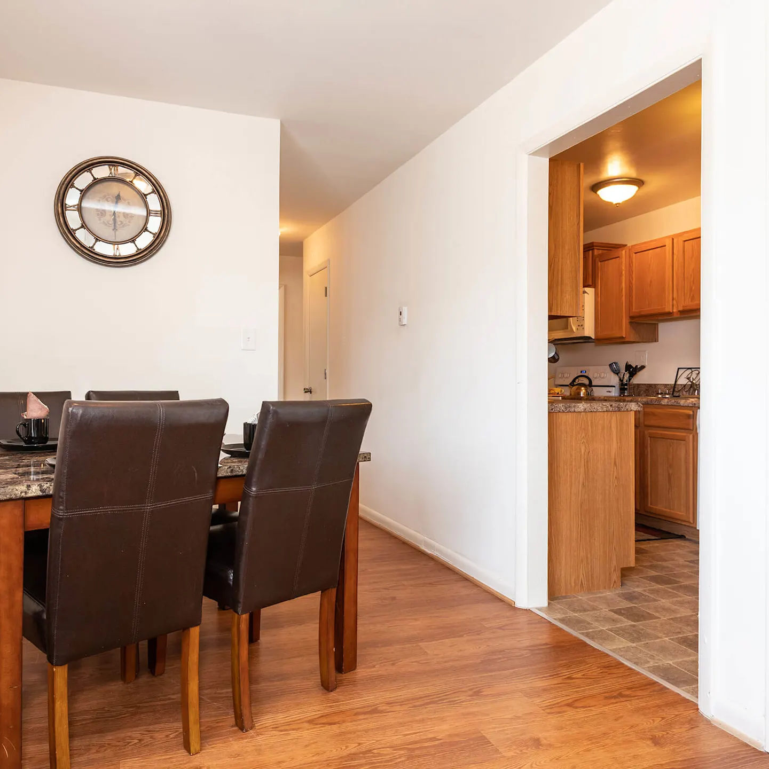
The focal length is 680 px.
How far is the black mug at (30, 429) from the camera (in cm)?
231.1
